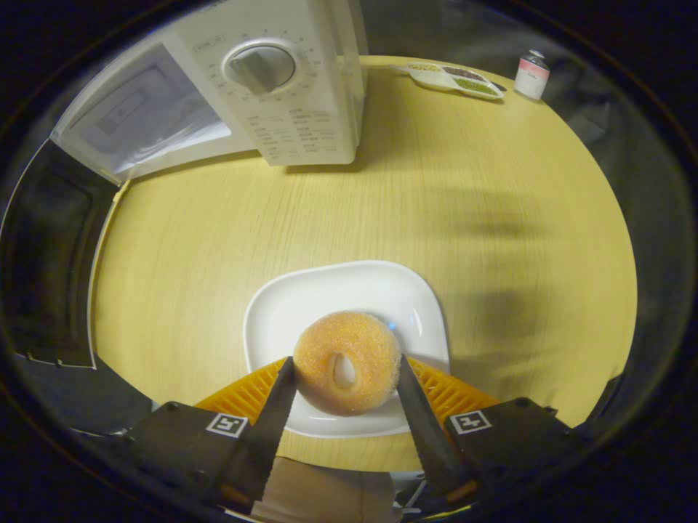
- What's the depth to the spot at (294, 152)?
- It's 0.174m away.
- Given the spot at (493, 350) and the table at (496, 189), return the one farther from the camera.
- the table at (496, 189)
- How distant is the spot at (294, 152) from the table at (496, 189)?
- Around 0.187m.
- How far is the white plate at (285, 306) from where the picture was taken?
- Maybe 0.168m.
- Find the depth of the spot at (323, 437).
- Roughly 0.129m from the viewpoint.
